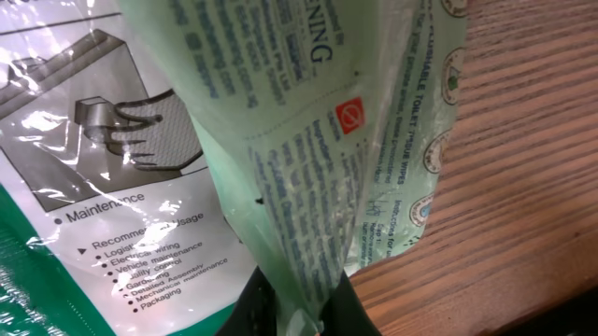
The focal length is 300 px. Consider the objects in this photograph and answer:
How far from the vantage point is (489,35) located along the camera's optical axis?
0.104 meters

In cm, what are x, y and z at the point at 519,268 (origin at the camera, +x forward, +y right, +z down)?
(19.3, 14.2, 6.4)

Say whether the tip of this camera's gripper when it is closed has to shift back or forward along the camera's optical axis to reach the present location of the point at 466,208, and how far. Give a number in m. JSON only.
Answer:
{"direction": "forward", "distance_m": 0.050}

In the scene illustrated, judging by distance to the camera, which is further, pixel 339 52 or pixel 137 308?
pixel 137 308

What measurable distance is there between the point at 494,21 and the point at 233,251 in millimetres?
118

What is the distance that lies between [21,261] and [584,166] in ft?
0.800

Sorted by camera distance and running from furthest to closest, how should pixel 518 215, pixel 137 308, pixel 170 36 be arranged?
pixel 518 215 > pixel 137 308 > pixel 170 36

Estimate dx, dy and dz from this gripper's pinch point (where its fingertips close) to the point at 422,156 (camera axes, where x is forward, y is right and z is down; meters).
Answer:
(0.004, 0.041, -0.038)

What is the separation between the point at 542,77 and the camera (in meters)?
0.122

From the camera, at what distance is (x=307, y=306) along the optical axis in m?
0.067

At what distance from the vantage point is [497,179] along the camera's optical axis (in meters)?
0.143

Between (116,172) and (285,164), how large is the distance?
0.140 ft

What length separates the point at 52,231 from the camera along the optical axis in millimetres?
79

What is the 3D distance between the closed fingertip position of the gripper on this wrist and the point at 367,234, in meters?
0.032

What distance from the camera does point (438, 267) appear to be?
0.527 feet

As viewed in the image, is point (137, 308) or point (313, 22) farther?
point (137, 308)

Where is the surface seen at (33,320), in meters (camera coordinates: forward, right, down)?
(0.088, -0.078, 0.044)

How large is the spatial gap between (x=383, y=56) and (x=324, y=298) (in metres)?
0.064

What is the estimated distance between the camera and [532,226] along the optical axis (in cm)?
17.3

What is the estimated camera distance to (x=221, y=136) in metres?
0.061

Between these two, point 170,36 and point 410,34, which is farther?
point 410,34

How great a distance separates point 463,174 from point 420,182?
4.3cm

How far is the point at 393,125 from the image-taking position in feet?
0.302

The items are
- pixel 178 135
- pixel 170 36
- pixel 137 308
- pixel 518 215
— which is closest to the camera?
pixel 170 36

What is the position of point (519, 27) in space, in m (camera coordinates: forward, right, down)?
(0.107, 0.078, -0.050)

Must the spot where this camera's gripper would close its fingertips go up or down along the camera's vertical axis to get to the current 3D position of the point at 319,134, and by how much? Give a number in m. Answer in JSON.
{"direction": "up", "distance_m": 0.041}
